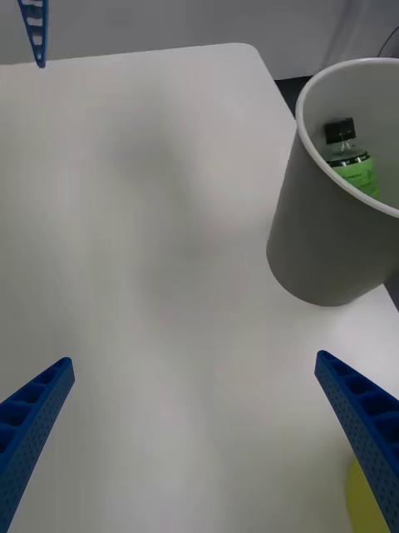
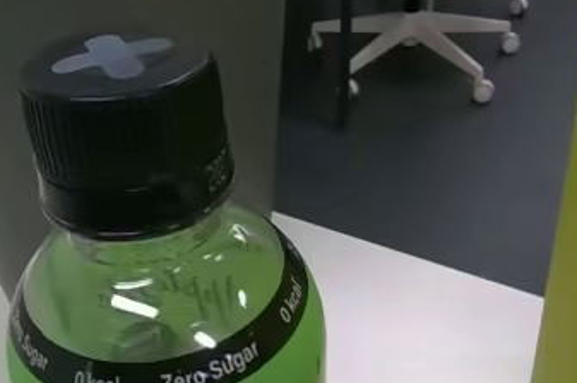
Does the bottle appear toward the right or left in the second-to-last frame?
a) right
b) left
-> a
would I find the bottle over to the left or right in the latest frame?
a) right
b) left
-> b
